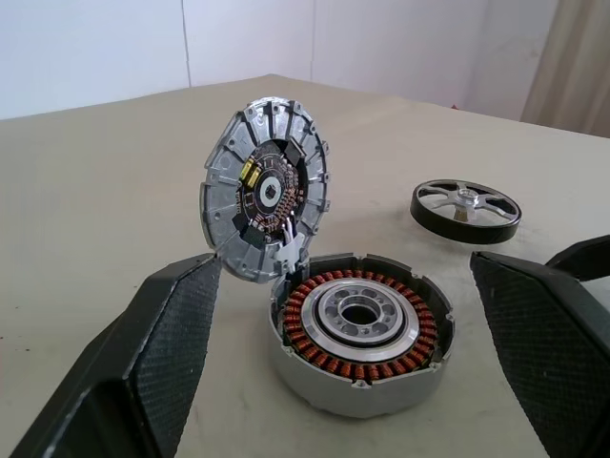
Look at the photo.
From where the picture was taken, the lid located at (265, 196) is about 19cm away.
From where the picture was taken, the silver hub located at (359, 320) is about 19cm away.
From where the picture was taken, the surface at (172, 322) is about 7cm away.
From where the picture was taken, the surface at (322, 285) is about 21cm away.
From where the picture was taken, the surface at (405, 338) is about 18cm away.
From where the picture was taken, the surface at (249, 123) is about 16cm away.
